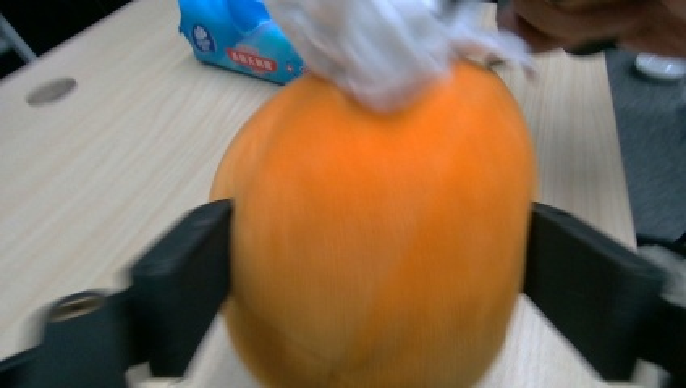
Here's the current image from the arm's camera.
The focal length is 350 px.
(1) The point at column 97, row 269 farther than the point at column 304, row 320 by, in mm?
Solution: 140mm.
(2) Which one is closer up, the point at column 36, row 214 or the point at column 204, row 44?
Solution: the point at column 36, row 214
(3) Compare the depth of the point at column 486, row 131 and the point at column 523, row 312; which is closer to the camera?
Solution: Closer: the point at column 486, row 131
